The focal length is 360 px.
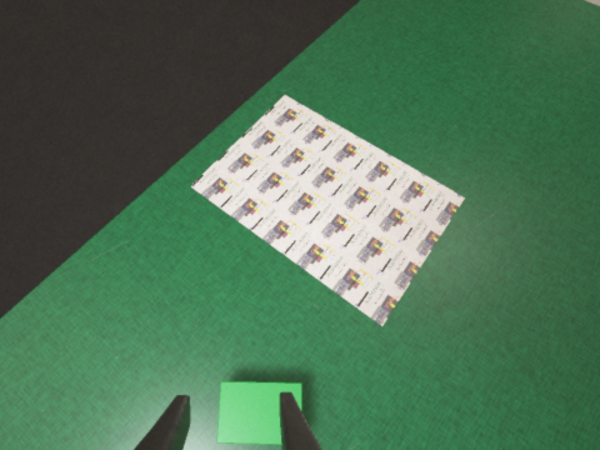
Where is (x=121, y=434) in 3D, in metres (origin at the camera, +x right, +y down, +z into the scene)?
(-0.179, 0.209, 0.341)

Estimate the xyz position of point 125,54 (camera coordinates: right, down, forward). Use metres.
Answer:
(-0.899, -0.876, 1.754)

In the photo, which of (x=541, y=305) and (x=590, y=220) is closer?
(x=541, y=305)

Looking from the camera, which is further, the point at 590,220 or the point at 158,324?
the point at 590,220

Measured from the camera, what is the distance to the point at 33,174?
1417mm

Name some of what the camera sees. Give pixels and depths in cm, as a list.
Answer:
- block [253,411]: 32.4 cm

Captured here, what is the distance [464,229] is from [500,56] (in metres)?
0.337

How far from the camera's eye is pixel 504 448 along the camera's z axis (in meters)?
0.367

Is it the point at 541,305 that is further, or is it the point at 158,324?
the point at 541,305

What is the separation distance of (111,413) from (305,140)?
0.407 meters

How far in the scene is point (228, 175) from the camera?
481 millimetres

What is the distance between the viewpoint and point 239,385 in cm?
33.3

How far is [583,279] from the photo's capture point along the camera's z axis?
0.452 meters

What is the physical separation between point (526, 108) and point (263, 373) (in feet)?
1.762

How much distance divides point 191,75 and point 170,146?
438 mm

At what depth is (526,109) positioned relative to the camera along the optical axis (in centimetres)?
56.7

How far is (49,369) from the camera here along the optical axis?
0.360 m

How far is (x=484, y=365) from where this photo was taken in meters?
0.400
